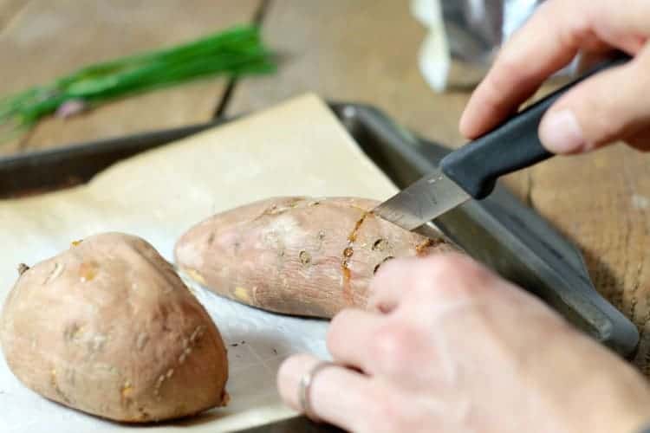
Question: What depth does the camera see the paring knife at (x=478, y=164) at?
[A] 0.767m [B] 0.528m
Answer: B

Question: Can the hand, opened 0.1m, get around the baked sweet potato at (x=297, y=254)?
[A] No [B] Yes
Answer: B

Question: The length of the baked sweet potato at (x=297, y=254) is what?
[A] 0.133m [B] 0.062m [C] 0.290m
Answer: A

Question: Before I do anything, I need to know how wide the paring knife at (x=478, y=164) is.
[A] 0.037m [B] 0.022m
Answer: B

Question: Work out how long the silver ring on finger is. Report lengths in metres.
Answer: 0.021m

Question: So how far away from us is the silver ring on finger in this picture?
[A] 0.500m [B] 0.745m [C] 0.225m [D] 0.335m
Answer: A

